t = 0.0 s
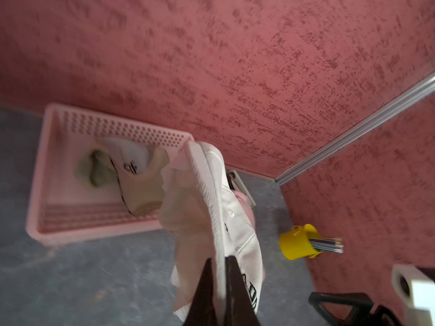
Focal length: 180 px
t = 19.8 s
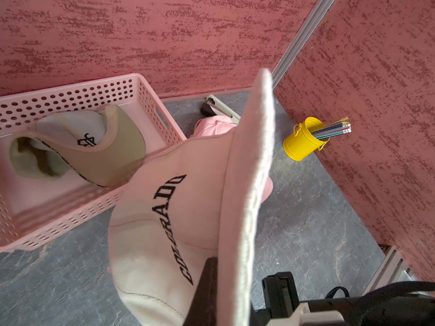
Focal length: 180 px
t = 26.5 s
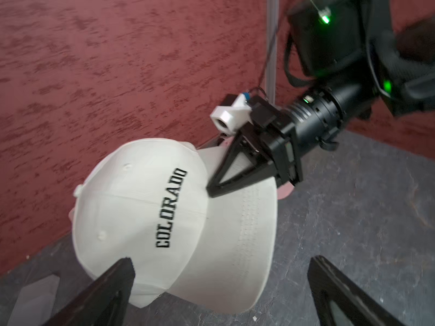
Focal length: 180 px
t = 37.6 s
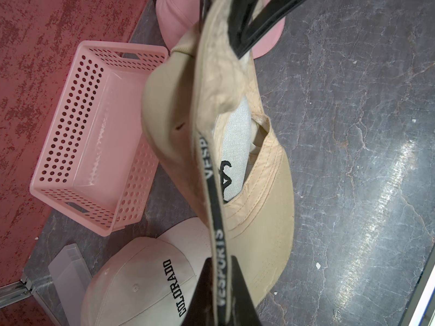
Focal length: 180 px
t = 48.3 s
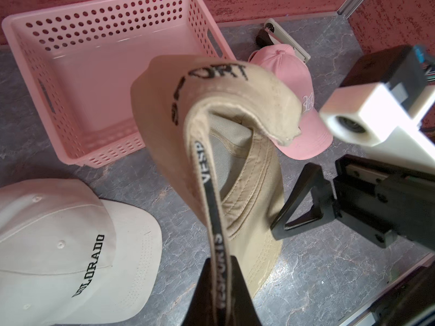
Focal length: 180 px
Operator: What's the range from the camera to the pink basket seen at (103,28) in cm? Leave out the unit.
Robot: 37.3
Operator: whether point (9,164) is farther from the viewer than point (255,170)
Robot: yes
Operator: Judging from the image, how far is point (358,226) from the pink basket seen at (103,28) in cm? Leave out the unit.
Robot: 52.0
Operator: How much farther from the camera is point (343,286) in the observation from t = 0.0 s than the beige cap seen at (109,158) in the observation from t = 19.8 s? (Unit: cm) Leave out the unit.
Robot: 26.4
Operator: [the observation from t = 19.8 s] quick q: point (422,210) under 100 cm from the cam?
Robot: yes
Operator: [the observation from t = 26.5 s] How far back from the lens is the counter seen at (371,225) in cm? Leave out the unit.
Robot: 42.6
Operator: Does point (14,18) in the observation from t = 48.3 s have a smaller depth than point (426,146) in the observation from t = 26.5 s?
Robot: yes
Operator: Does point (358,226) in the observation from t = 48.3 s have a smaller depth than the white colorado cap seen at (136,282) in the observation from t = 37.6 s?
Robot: yes
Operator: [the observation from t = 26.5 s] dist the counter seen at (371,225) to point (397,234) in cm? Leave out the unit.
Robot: 4.6
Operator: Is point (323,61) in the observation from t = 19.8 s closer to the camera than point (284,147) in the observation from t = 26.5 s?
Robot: no
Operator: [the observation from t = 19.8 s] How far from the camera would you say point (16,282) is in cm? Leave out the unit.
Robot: 29.9
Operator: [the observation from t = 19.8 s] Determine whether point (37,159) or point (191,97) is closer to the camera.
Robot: point (37,159)
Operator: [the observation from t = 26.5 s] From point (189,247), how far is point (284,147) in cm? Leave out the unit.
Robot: 13.6
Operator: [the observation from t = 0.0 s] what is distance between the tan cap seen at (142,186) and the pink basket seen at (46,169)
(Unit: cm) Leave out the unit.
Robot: 17.6
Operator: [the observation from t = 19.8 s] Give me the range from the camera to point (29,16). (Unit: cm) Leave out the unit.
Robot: 30.4
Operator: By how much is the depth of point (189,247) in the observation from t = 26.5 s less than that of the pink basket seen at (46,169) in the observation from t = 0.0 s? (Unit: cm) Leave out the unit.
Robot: 13.6
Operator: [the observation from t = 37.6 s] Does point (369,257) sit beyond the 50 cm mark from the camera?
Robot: no
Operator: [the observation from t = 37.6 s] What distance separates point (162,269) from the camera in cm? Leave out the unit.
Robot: 30.0
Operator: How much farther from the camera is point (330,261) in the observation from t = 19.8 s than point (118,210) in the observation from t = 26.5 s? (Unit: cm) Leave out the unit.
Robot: 33.6
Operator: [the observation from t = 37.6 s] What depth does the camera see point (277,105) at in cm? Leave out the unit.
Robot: 34.3
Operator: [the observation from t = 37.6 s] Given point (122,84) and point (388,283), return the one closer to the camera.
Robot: point (388,283)
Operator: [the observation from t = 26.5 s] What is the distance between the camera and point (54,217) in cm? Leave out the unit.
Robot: 54.6
